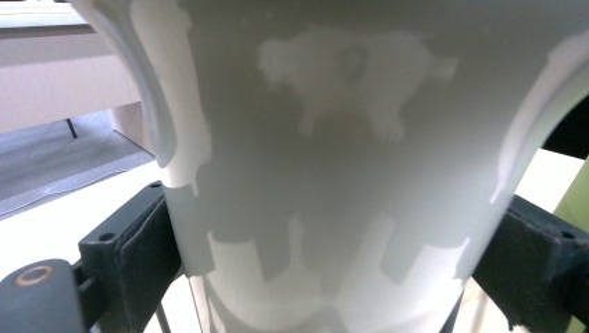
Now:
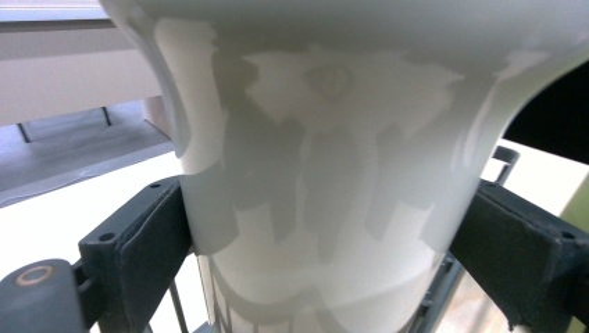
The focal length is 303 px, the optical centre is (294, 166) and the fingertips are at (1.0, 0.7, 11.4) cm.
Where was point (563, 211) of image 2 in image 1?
[558, 207]
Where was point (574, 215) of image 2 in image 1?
[571, 211]
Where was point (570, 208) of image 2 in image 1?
[565, 204]
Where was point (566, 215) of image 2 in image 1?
[563, 212]
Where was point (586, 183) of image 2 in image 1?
[583, 178]
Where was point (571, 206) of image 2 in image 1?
[567, 201]
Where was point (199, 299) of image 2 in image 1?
[191, 321]
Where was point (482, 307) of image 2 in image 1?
[481, 307]
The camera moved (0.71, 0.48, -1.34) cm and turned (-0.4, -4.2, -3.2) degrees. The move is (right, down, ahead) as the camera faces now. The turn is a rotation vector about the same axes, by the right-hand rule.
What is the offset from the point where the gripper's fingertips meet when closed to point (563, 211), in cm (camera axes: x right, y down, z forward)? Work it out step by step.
Same point in image 1: (558, 207)
Lens distortion: small
With the camera's turn undone = (558, 207) rotated by (0.4, 4.2, 3.2) degrees = (597, 224)
Parallax in x = 597 − 563 = 34 px
Pixels from centre = 597 − 294 = 303 px
Depth = (focal length × move right − pixels from centre × move ahead) ÷ parallax = (303 × 0.71 − 303 × (-1.34)) ÷ 34 = (215.13 − (-406.02)) ÷ 34 = 621.15 ÷ 34 = 18.3 cm
Right of the camera ≈ 16.4 cm
Down from the camera ≈ 2.7 cm
Offset = (right, down, depth) − fingertips = (16.4, 2.7, 18.3) − (1.0, 0.7, 11.4) = (15.4, 2.0, 6.9) cm
Would the fingertips close on that exact spot? no
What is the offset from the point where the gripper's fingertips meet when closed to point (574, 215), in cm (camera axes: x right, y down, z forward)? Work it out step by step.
Same point in image 1: (571, 211)
Lens distortion: small
With the camera's turn undone = (571, 211) rotated by (0.4, 4.2, 3.2) degrees = (611, 229)
Parallax in x = 611 − 574 = 37 px
Pixels from centre = 611 − 294 = 317 px
Depth = (focal length × move right − pixels from centre × move ahead) ÷ parallax = (303 × 0.71 − 317 × (-1.34)) ÷ 37 = (215.13 − (-424.78)) ÷ 37 = 639.91 ÷ 37 = 17.3 cm
Right of the camera ≈ 16.2 cm
Down from the camera ≈ 2.8 cm
Offset = (right, down, depth) − fingertips = (16.2, 2.8, 17.3) − (1.0, 0.7, 11.4) = (15.2, 2.1, 5.9) cm
Would the fingertips close on that exact spot? no
